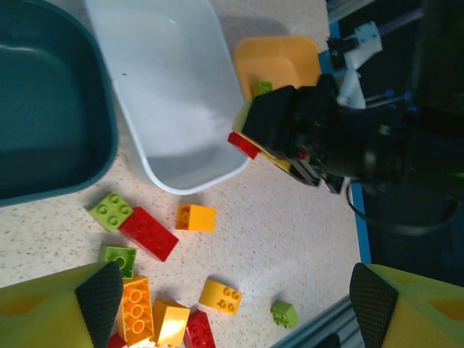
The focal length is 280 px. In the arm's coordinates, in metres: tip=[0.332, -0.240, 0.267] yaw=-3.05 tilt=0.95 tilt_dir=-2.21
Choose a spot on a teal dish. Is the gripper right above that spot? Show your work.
Teal dish: pixel (51, 109)
Spot straight below the gripper: (65, 241)
Offset right in the image ≈ -0.027 m
Offset up in the image ≈ 0.130 m
Image right, in the arm's axes = (cos(yaw), sin(yaw)) = (cos(-3.05), sin(-3.05)) = (-0.996, -0.091)
Image up, in the arm's axes = (-sin(yaw), cos(yaw)) = (0.091, -0.996)
Move = offset right × image right + offset up × image up = -0.027 × (-0.996, -0.091) + 0.130 × (0.091, -0.996) = (0.039, -0.127) m
Target = tip + move = (0.332, -0.240) + (0.039, -0.127) = (0.371, -0.367) m
Distance to move = √(0.039² + (-0.127)²) = 0.133 m
Lined up (within 0.02 m)? 0.133 ≥ 0.02, so no
